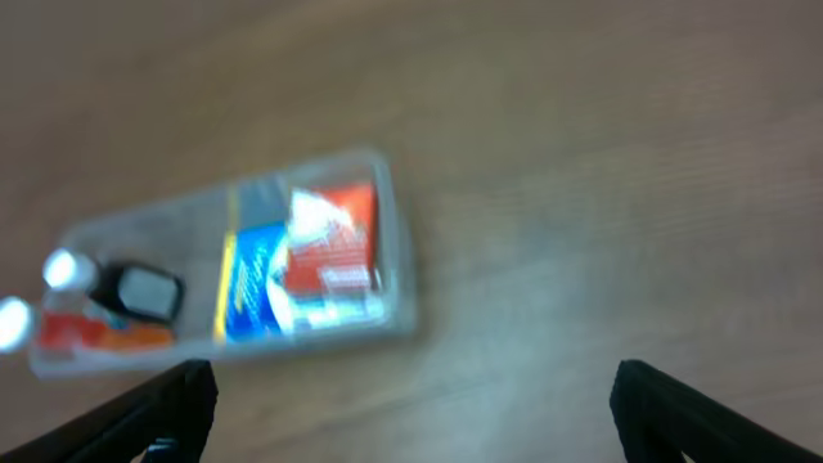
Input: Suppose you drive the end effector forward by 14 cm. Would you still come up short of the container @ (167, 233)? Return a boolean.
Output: true
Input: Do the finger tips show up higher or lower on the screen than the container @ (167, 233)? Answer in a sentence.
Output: In the image, the finger tips appear lower than the container @ (167, 233).
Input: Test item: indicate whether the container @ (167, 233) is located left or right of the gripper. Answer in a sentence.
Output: In this image, the container @ (167, 233) sits on the gripper's left.
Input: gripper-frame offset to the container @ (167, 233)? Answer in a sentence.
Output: In the gripper's frame, the offset from the fingertips to the container @ (167, 233) is 23.6 cm left, 10.0 cm down and 29.3 cm forward.
